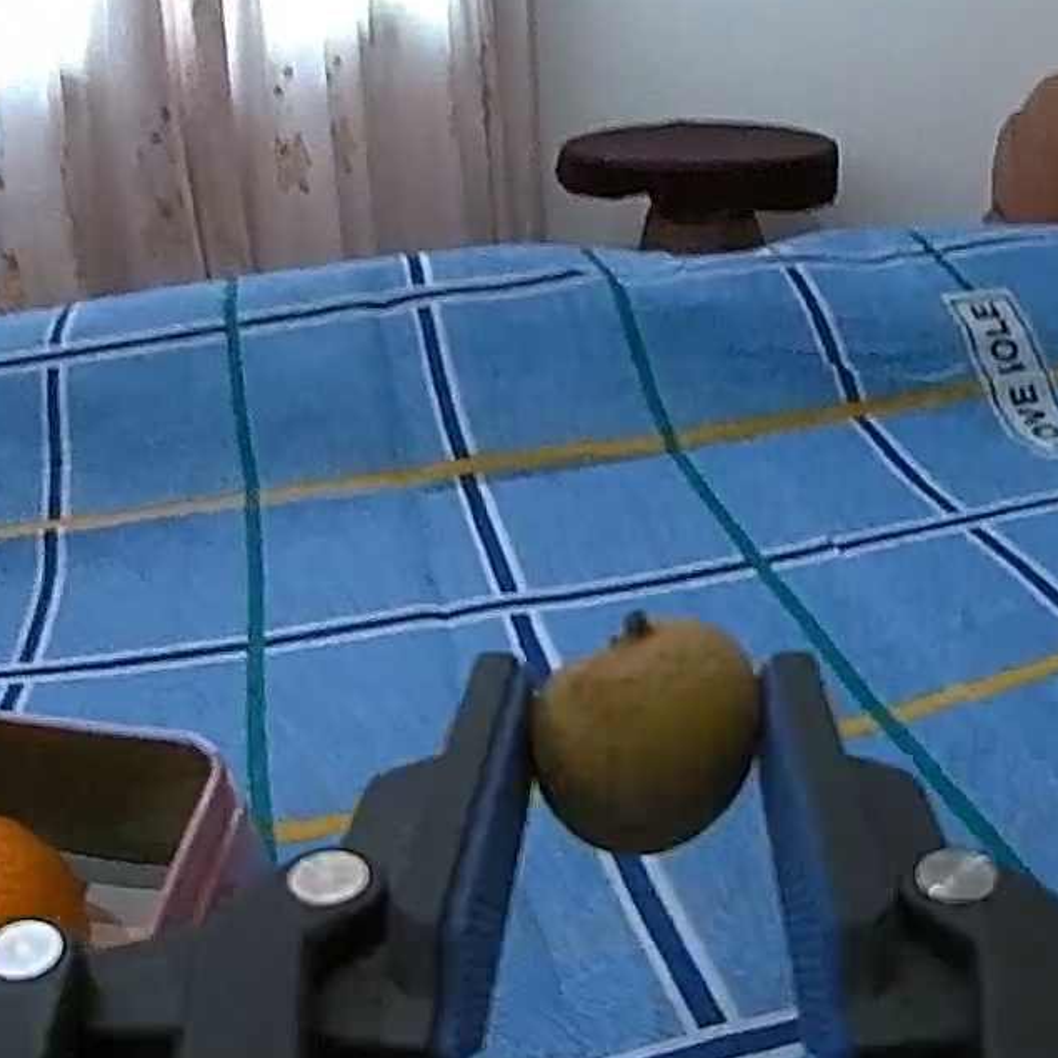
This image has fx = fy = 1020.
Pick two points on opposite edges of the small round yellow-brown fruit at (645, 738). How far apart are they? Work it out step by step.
Actual size ≈ 2.8 cm
Edges: (645, 615), (645, 855)
Size in the image = 855 - 615 = 240 px
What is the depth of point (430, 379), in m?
0.379
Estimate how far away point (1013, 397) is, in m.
0.411
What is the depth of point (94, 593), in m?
0.300
